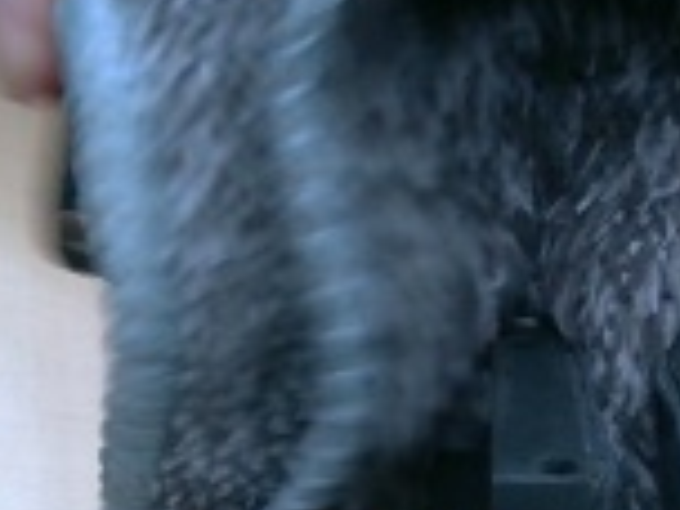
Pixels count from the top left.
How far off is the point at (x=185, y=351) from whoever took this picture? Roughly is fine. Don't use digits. Ten centimetres
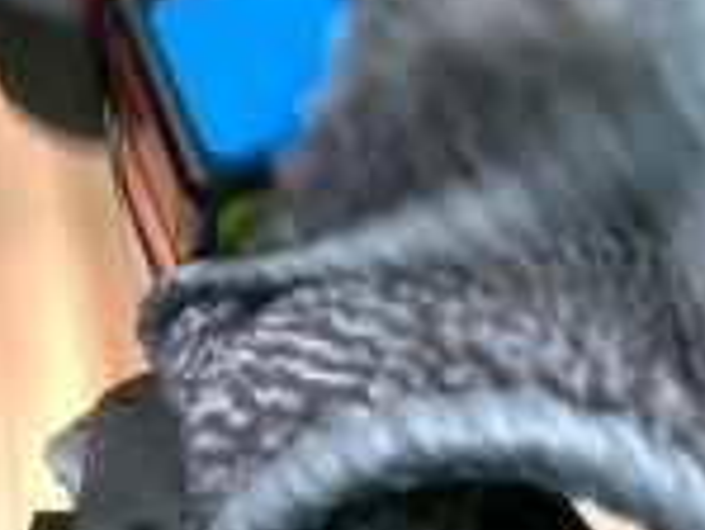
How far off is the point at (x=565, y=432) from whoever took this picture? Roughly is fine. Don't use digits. Seven centimetres
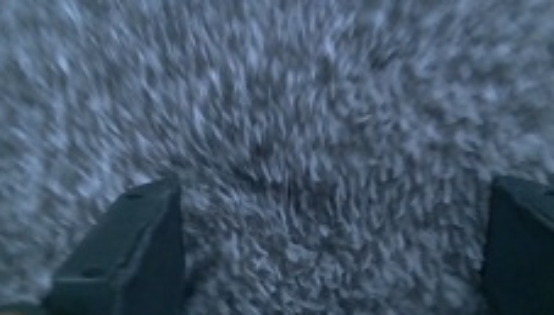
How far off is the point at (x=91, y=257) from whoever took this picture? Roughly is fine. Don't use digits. Seven centimetres
